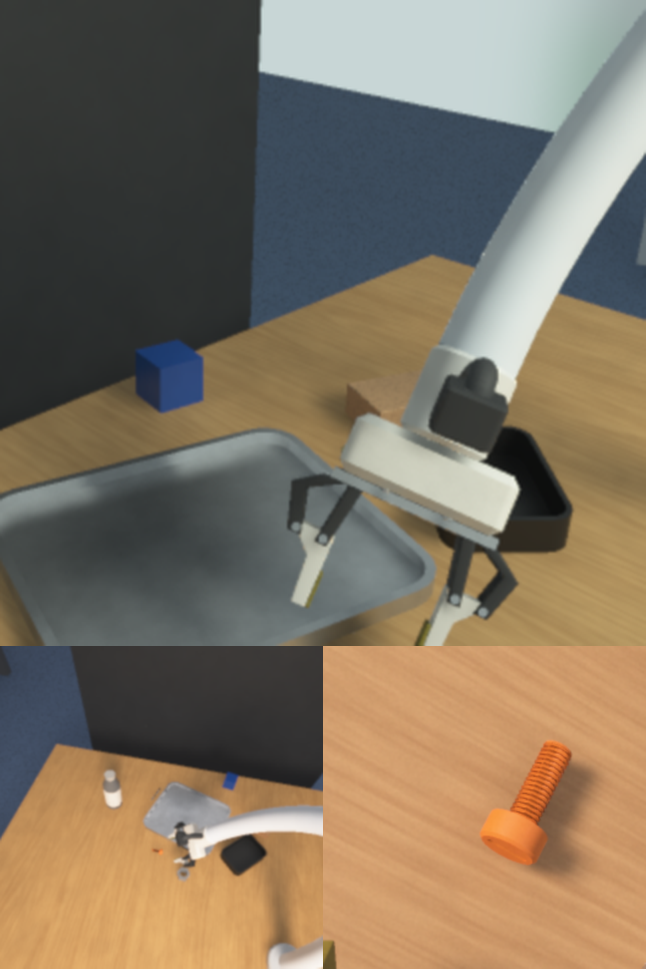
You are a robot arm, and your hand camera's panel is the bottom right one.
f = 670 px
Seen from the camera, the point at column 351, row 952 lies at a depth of 15.3 cm.
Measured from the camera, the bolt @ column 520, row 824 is 15.4 cm away.
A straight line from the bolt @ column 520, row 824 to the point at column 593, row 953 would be 4.1 cm long.
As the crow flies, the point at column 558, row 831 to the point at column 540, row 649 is 5.0 cm.
